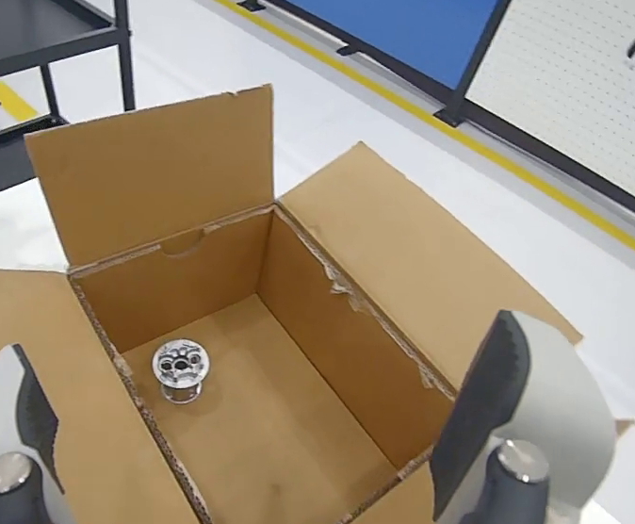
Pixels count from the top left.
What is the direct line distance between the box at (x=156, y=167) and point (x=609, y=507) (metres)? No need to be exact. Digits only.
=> 1.41
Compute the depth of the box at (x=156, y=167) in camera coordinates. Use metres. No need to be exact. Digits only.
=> 0.40
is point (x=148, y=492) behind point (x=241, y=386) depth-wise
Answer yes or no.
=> no
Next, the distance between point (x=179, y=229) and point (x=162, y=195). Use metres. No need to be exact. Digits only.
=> 0.04
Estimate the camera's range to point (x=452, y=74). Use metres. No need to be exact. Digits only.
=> 2.42
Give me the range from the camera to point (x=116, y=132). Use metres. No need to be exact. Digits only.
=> 0.36
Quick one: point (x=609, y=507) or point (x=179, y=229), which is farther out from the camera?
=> point (x=609, y=507)
